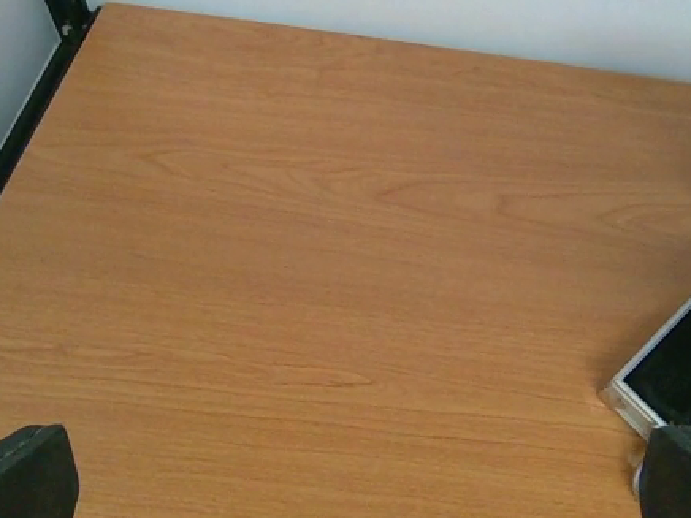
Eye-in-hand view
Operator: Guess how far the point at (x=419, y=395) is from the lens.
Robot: 446 millimetres
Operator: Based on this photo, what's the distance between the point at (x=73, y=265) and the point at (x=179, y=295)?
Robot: 88 millimetres
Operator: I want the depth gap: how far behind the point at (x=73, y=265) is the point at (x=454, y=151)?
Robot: 88 millimetres
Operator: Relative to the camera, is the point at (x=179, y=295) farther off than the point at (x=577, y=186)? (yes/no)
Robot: no
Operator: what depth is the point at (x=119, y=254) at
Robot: 489 millimetres
